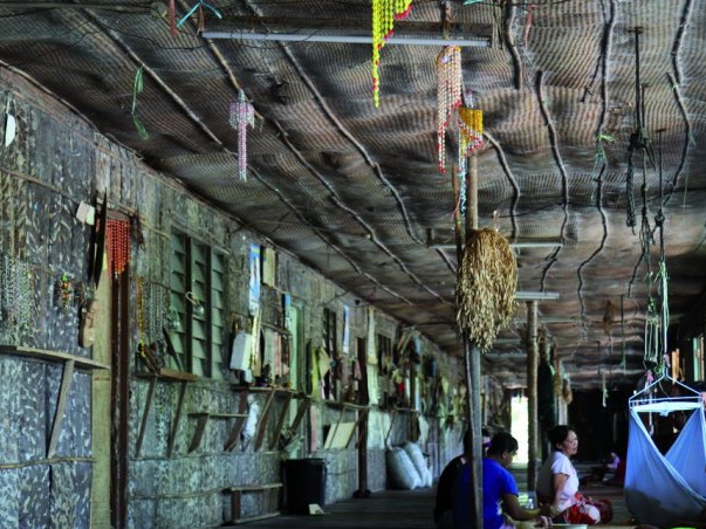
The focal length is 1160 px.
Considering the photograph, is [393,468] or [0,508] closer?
[0,508]

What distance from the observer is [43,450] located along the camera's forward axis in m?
7.44

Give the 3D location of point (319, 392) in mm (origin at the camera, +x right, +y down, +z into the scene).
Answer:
(-430, 1629, 14739)

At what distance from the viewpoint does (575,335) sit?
22.4 m

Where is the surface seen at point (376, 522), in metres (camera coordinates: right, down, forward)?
(0.23, 2.56, 11.46)

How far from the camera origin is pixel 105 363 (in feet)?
28.3

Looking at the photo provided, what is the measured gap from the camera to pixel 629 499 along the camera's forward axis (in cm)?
792

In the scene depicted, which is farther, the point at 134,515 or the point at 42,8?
the point at 134,515

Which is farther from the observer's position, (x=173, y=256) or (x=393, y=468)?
(x=393, y=468)

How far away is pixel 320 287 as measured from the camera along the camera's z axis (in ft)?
50.7

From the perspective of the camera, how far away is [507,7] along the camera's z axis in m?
6.17

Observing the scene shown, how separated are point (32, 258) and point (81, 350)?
95cm

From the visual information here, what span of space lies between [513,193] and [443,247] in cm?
169

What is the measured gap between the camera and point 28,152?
24.5ft

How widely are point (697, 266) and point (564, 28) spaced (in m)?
8.87

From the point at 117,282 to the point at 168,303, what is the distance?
99cm

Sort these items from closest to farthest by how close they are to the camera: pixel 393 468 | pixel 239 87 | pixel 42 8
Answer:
1. pixel 42 8
2. pixel 239 87
3. pixel 393 468

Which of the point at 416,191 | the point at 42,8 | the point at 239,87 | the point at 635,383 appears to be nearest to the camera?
the point at 42,8

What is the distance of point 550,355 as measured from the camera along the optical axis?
948 inches

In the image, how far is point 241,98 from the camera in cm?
764

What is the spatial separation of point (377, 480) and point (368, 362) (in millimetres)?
2151

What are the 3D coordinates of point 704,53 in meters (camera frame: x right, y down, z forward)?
(2.10, -1.27, 6.87)

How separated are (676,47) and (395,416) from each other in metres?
13.8
